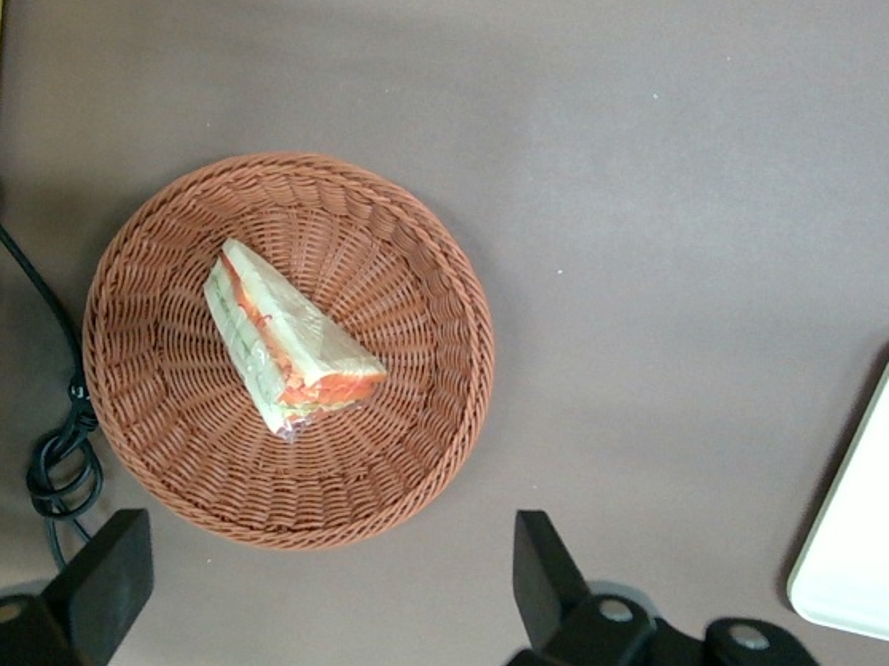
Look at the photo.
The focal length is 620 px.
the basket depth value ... 47.5 centimetres
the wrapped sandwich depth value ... 37.9 centimetres
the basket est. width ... 29.1 centimetres
